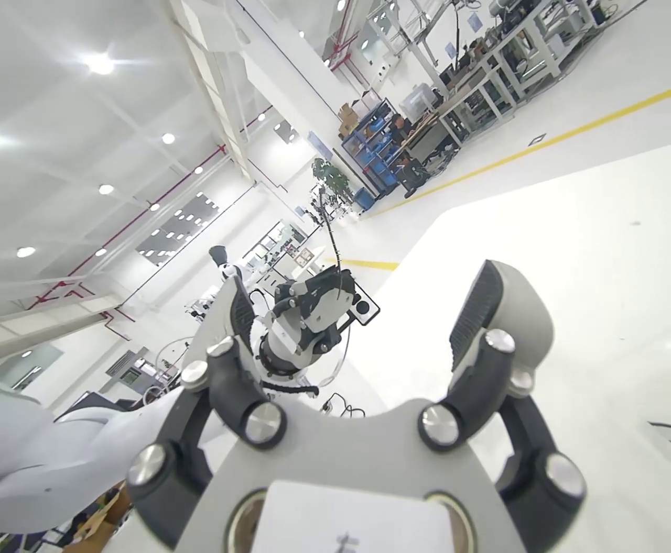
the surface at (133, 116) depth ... 433cm
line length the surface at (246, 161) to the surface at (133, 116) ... 237cm
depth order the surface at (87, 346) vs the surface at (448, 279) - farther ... the surface at (87, 346)
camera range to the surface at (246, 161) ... 644cm
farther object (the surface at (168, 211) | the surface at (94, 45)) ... the surface at (168, 211)
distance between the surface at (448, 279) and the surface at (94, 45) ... 527cm
